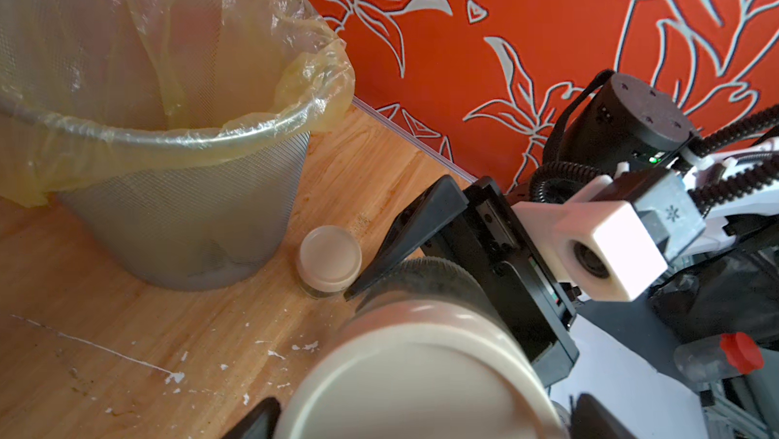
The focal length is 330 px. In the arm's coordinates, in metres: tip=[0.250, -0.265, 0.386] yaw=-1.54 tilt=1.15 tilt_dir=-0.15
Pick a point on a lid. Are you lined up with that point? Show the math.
Lid: at (422, 424)
Going straight down, the gripper lands at: (424, 411)
Error right in the image ≈ -0.005 m
Error up in the image ≈ -0.005 m
Image right, in the arm's axes = (cos(yaw), sin(yaw)) = (cos(-1.54), sin(-1.54)) = (0.031, -1.000)
Image up, in the arm's axes = (-sin(yaw), cos(yaw)) = (1.000, 0.031)
Move = error right × image right + error up × image up = -0.005 × (0.031, -1.000) + (-0.005) × (1.000, 0.031) = (-0.005, 0.005) m
Goal = tip + move = (0.250, -0.265) + (-0.005, 0.005) = (0.245, -0.260) m
Length of the move = √((-0.005)² + 0.005²) = 0.007 m
Lined up (within 0.02 m)? 0.007 < 0.02, so yes
